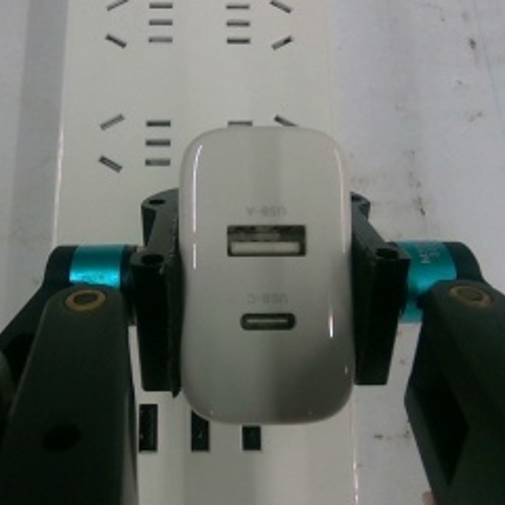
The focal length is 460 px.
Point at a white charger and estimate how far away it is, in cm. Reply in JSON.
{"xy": [266, 203], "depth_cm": 9.1}
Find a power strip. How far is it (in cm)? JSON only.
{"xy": [186, 68], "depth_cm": 14.4}
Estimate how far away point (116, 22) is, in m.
0.147
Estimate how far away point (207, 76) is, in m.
0.144
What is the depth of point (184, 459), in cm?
12.3
